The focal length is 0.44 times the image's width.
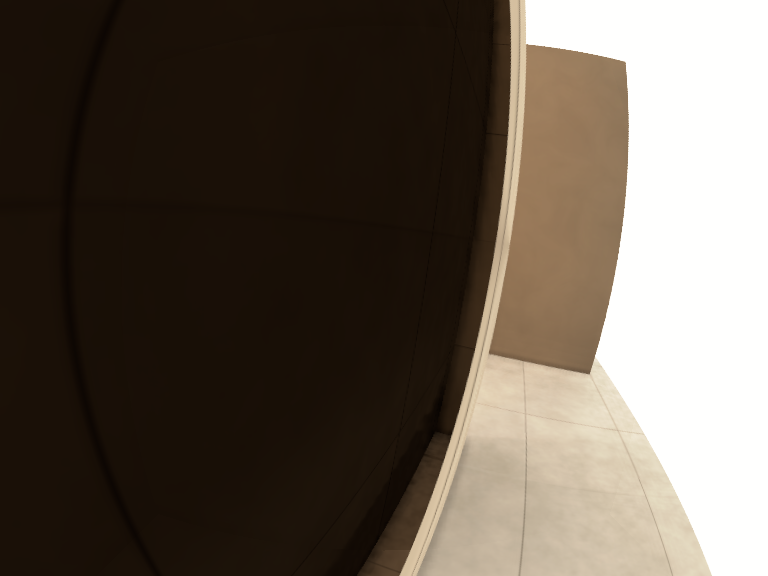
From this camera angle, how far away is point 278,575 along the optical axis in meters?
0.287

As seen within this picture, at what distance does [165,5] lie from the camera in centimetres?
9.2

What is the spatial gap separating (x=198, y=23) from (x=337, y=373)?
1.102ft

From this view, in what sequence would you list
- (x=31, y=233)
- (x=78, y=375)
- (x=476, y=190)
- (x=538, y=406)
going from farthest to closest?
(x=538, y=406), (x=476, y=190), (x=78, y=375), (x=31, y=233)

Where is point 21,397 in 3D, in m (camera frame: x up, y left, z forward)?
(-0.044, 0.146, 0.072)

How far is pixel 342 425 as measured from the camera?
396 mm

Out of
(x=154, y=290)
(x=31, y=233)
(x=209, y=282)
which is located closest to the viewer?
(x=31, y=233)

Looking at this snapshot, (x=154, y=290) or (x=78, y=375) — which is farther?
(x=154, y=290)

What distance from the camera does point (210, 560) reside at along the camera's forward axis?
18.2cm

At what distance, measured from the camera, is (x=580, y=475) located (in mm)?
1136

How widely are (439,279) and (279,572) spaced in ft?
2.203

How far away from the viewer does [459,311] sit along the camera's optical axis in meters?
1.305

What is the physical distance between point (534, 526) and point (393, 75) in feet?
4.300

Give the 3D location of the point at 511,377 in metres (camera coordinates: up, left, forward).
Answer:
(-0.634, -0.903, 2.192)

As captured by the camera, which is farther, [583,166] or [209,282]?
[583,166]

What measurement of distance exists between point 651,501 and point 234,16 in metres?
1.791

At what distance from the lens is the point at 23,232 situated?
7.0cm

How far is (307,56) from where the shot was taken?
199 mm

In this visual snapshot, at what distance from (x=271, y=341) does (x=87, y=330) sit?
0.467ft

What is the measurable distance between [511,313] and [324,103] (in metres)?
2.557

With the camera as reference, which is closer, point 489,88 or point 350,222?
point 350,222

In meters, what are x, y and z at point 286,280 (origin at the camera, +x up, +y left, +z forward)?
(0.006, 0.073, 0.242)

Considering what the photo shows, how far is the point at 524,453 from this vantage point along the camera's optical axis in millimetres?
1319
